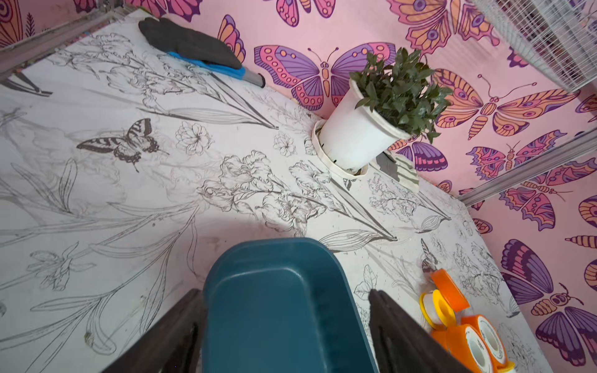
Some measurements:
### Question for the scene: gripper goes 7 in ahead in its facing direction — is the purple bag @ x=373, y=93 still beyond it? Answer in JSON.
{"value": null}

